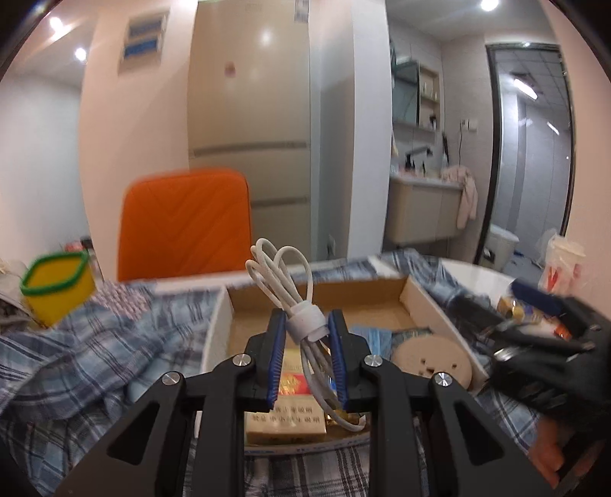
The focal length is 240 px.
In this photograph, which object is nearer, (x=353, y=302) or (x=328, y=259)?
(x=353, y=302)

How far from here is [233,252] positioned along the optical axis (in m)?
0.414

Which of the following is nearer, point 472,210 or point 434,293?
point 434,293

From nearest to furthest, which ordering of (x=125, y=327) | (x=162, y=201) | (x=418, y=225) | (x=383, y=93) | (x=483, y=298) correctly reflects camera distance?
(x=125, y=327) → (x=483, y=298) → (x=162, y=201) → (x=383, y=93) → (x=418, y=225)

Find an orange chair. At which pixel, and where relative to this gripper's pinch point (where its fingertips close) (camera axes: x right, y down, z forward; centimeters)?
[183,221], offset (-24.0, -10.1, 29.0)

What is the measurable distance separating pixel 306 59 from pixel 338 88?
37.8cm

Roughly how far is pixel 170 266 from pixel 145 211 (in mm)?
135

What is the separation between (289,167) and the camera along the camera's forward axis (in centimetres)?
93.9

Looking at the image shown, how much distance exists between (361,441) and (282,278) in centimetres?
13.7

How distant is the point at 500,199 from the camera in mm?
2048

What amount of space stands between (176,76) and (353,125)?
1104 millimetres

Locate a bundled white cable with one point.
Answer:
(294, 301)

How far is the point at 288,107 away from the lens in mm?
831

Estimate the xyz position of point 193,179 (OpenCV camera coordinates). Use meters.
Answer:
(-0.218, -0.150, 0.411)

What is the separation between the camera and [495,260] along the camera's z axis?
5.570 feet

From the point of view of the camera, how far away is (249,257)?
0.419 meters

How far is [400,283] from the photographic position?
0.963 feet

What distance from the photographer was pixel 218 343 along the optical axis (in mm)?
203

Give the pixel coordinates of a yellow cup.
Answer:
(57, 287)

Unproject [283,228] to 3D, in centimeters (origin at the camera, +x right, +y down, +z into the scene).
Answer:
(-9.2, -11.8, 104.3)
